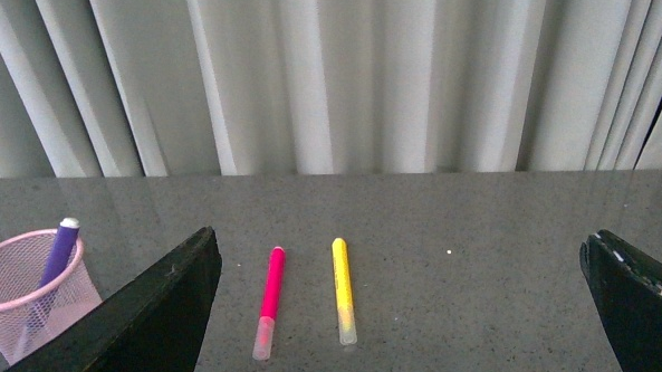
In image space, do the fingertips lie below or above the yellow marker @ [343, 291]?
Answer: above
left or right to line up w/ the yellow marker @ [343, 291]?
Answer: left
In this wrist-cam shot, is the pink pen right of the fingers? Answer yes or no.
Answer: no
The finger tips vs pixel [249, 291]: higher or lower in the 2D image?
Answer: higher
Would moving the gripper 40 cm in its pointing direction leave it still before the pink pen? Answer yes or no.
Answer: no
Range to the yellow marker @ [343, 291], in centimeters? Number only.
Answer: 45.4
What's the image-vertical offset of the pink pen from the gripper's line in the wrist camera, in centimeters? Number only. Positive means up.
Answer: -28.8
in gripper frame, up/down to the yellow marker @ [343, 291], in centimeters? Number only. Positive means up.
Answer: -28.8
